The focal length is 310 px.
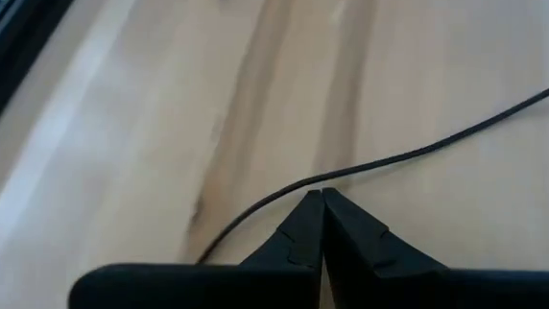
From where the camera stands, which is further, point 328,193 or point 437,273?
point 328,193

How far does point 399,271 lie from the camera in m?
0.05

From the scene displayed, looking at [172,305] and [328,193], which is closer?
[172,305]

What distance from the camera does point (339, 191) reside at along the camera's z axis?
0.11 metres

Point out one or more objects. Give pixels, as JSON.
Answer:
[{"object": "thin dark cord", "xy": [473, 130]}]

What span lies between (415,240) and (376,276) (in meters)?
0.05

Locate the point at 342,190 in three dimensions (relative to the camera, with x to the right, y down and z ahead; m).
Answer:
(0.024, 0.013, 0.109)

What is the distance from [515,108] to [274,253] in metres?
0.10

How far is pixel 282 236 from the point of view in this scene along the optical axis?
0.07 metres

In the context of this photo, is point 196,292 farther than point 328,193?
No

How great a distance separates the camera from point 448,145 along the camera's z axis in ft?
0.34

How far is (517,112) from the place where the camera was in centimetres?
10.3

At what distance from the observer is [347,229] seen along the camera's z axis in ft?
0.24

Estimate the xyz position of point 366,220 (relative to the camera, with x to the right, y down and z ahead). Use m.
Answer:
(0.023, 0.017, 0.077)

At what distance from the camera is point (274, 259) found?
0.197 feet

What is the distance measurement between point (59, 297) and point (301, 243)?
108 millimetres

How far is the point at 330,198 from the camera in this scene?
0.09m

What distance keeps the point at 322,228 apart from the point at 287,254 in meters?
0.02
